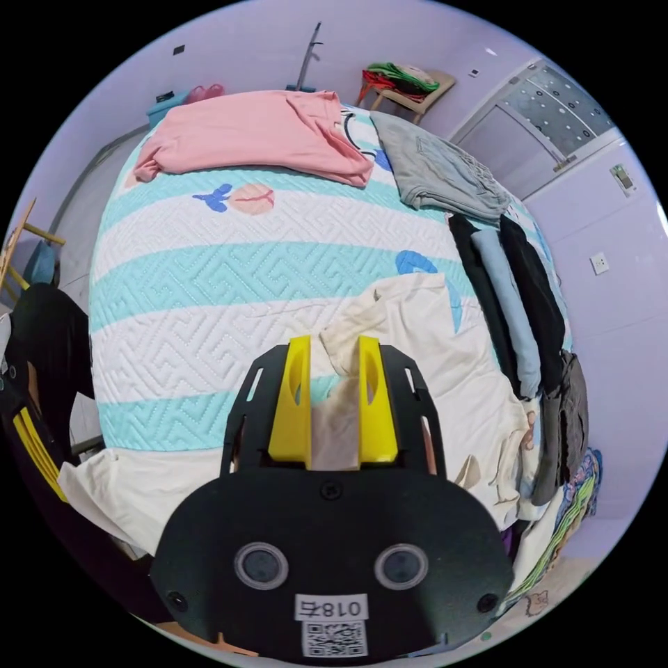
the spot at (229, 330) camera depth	13.5 centimeters
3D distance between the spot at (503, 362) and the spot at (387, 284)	24.2 centimeters
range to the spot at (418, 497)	4.1 centimeters
